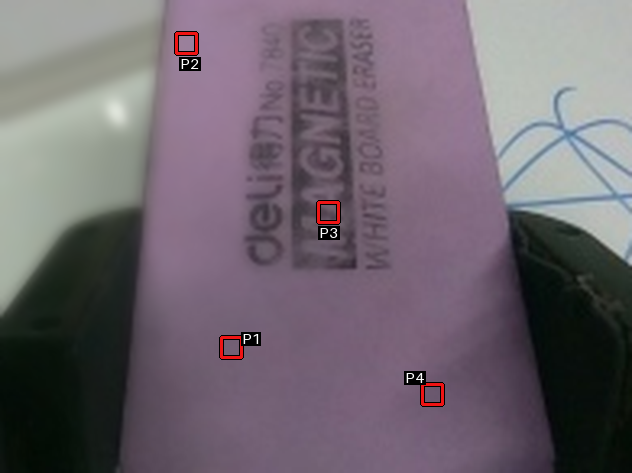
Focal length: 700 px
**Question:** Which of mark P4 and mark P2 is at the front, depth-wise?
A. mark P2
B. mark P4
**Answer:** B.

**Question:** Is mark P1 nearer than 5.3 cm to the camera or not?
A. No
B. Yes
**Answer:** A.

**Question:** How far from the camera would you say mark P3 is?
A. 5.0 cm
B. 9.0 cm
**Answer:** B.

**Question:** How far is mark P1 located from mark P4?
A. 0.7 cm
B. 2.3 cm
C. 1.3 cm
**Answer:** B.

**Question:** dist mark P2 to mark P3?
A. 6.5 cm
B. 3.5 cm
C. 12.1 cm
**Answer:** B.

